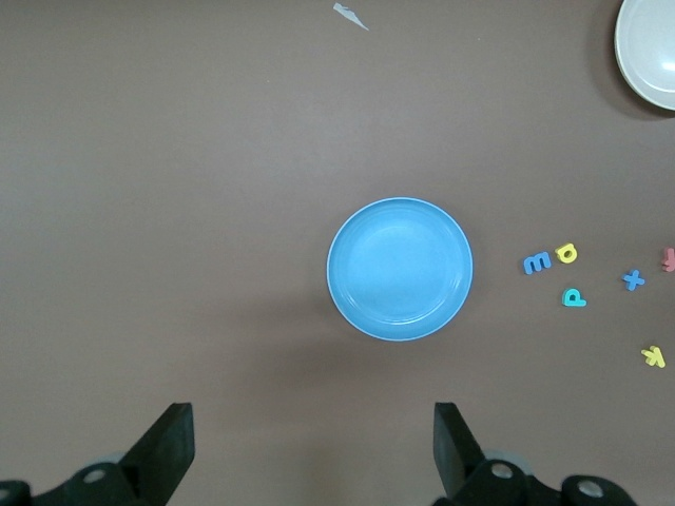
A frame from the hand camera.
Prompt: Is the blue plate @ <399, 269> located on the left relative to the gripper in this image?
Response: No.

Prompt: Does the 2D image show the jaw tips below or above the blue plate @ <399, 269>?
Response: Below.

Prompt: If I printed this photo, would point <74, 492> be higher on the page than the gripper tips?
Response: No.

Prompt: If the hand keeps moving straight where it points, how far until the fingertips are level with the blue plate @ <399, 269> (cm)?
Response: Roughly 40.8 centimeters.

